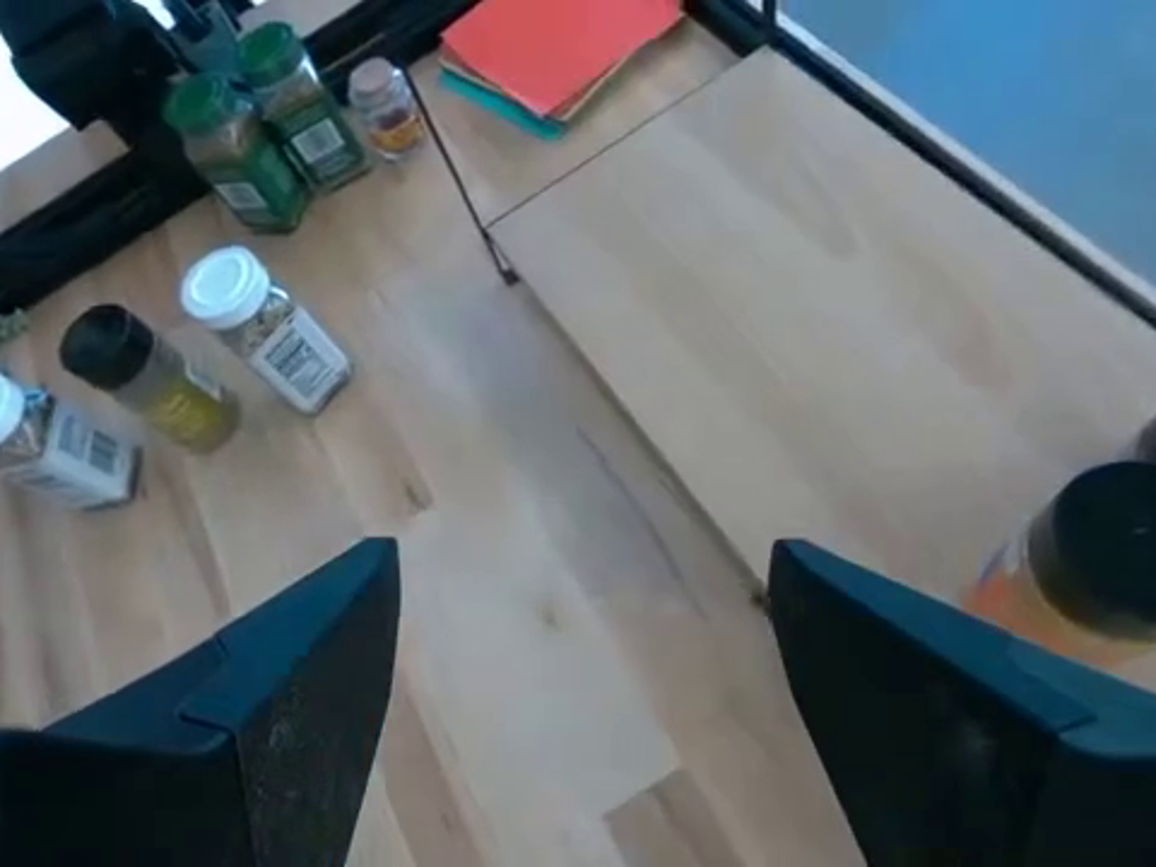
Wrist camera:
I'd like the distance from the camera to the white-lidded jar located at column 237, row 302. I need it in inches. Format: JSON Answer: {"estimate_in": 15.5}
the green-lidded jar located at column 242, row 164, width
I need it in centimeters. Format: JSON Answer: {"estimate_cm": 5.1}
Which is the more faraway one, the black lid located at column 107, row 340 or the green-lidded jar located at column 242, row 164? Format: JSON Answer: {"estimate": "green-lidded jar"}
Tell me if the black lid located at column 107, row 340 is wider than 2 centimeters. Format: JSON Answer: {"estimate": true}
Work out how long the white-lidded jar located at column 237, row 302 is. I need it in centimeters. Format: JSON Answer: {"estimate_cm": 10.7}
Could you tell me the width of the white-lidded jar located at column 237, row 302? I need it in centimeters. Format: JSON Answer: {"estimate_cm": 4.0}
